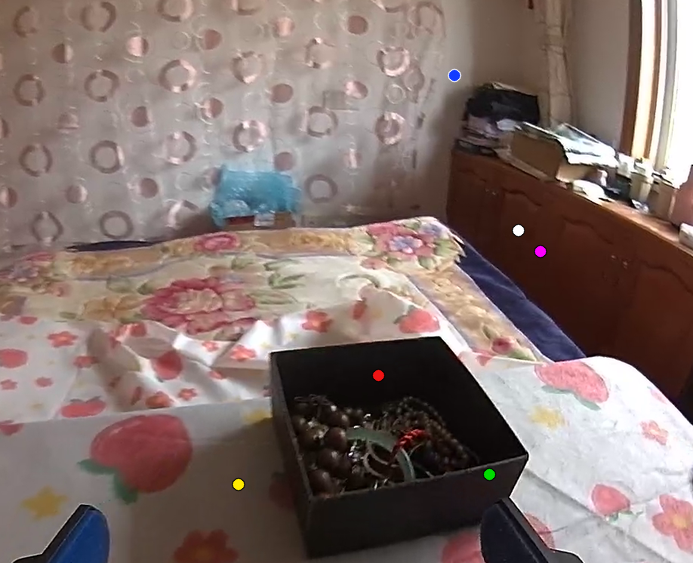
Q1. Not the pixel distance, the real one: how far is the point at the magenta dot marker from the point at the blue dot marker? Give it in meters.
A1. Around 1.0 meters.

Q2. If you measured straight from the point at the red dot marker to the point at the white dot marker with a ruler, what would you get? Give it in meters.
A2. Around 1.7 meters.

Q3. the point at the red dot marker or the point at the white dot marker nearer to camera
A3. The point at the red dot marker.

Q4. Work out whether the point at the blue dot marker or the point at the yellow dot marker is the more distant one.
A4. The point at the blue dot marker.

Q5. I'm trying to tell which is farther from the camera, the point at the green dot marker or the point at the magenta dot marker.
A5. The point at the magenta dot marker.

